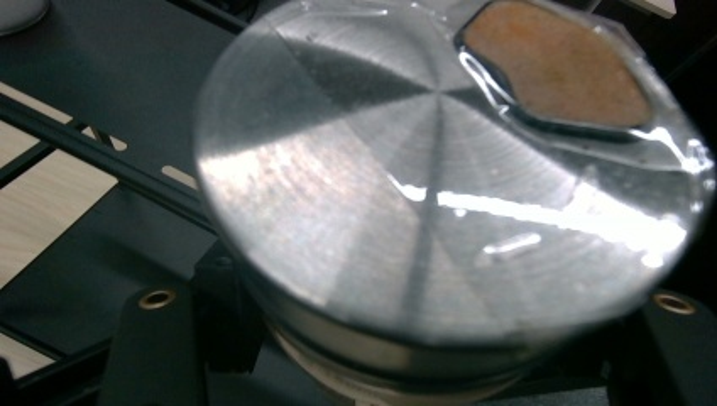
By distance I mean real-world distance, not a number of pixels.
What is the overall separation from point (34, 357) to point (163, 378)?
0.437 m

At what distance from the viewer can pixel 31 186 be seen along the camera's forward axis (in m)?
0.432

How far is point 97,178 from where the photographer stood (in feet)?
1.491

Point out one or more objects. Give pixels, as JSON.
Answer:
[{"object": "round brushed-metal lid", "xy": [423, 203]}]

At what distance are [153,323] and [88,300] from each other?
1.340 ft

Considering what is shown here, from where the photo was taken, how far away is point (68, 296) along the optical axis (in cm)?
37.9

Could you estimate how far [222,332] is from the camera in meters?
0.078

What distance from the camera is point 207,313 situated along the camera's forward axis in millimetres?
78

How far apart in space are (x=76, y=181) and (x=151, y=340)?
1.628 feet

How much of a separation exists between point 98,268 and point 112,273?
0.052ft

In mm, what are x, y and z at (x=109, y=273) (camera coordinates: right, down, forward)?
(-271, 77, 398)

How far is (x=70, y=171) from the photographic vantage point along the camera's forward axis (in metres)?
0.451

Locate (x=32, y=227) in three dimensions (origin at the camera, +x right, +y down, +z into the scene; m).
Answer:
(-0.363, 0.028, 0.408)

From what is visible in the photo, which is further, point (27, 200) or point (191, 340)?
point (27, 200)

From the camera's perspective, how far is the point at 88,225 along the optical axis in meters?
0.419

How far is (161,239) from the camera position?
0.428 meters
